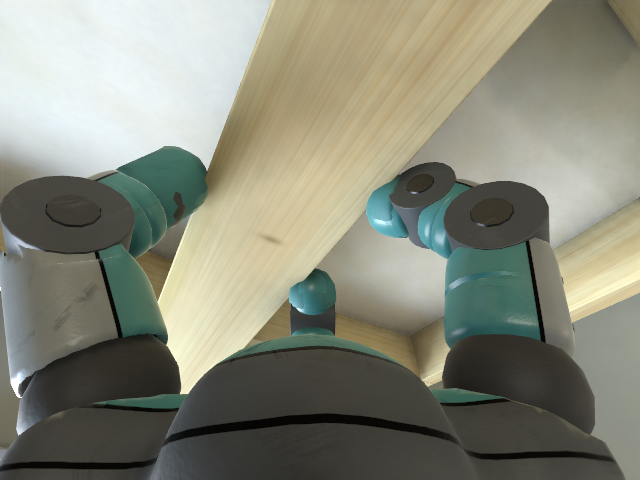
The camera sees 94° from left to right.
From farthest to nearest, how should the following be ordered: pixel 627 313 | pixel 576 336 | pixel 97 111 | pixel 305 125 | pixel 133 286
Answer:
pixel 576 336 > pixel 627 313 > pixel 97 111 > pixel 305 125 > pixel 133 286

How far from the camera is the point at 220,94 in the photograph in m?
0.141

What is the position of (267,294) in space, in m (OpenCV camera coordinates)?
(-0.026, 0.027, 0.146)

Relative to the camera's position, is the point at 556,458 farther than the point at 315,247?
No

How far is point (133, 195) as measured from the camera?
0.077 m

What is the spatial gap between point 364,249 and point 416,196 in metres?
0.127

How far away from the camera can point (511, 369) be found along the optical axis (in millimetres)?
52

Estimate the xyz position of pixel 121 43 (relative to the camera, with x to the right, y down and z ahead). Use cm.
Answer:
(-8.3, -8.3, 12.6)

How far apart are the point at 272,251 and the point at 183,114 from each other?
8.4 cm

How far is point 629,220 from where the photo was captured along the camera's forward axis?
19.0 centimetres

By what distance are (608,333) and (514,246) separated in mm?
1800

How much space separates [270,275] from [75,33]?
128mm

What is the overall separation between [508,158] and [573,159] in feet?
0.124

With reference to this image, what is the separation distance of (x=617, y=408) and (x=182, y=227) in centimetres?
179.0

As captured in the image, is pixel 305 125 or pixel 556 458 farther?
pixel 305 125

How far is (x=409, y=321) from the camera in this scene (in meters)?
0.291

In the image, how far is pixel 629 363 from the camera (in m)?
1.228

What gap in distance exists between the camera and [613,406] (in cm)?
122.8

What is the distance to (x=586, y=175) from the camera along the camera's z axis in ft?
0.583

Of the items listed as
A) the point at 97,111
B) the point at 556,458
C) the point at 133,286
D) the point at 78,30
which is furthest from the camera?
the point at 97,111

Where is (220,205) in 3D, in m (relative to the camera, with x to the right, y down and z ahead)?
(-0.036, -0.012, 0.108)

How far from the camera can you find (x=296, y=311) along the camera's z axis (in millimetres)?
139

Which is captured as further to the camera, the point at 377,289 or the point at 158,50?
the point at 377,289
